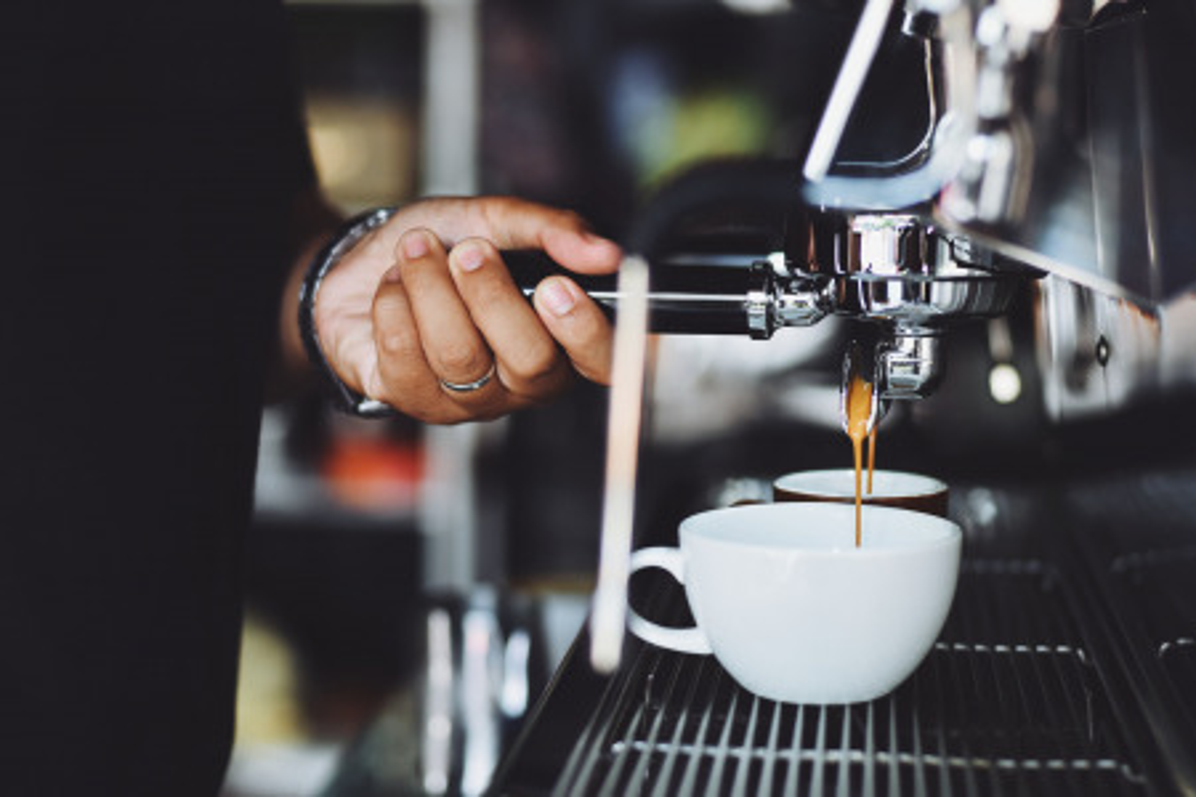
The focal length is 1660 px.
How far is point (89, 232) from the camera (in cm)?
67.6
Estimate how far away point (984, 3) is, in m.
0.456
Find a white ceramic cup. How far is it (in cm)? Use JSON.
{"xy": [809, 596], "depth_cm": 51.1}
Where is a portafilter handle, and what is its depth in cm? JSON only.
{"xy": [695, 296], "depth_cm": 60.6}
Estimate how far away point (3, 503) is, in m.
0.641
